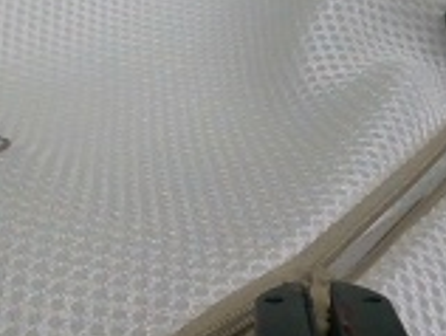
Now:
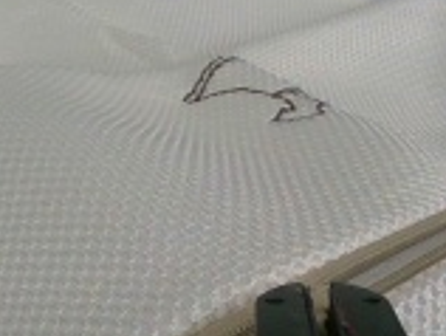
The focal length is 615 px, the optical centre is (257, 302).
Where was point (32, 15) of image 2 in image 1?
out of view
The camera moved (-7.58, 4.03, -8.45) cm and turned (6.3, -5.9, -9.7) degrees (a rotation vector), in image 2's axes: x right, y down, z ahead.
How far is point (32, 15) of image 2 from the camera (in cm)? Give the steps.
Match in image 1: out of view, so can't triangulate
Depth by eye: about 33.2 cm
